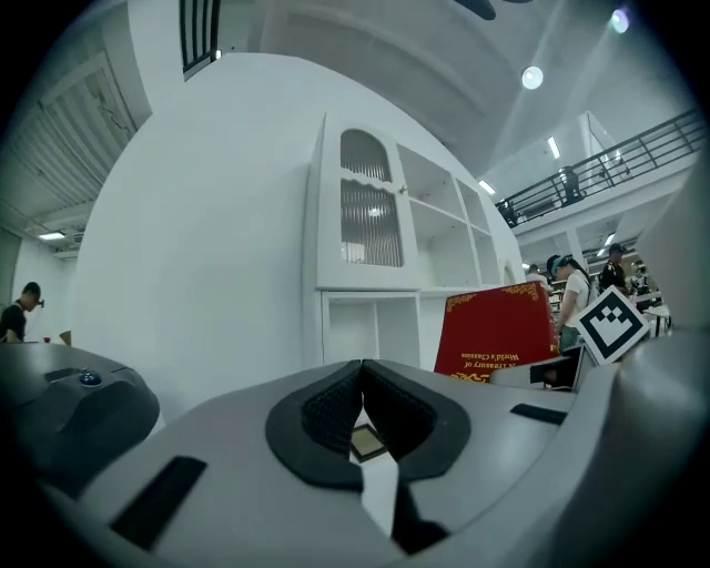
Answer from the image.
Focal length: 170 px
measured depth of the spot at x=230, y=234 - 0.493 m
the spot at x=356, y=294 z-depth - 0.390 m
the spot at x=347, y=298 camera range - 0.405 m
distance from the spot at x=230, y=234 to the spot at x=347, y=298 - 0.476 m
line length the spot at x=212, y=241 to the spot at x=314, y=308 - 0.464 m
the spot at x=405, y=291 depth - 0.449 m
viewer distance to the spot at x=314, y=308 - 0.352 m
distance from camera to the spot at x=376, y=372 - 0.090 m
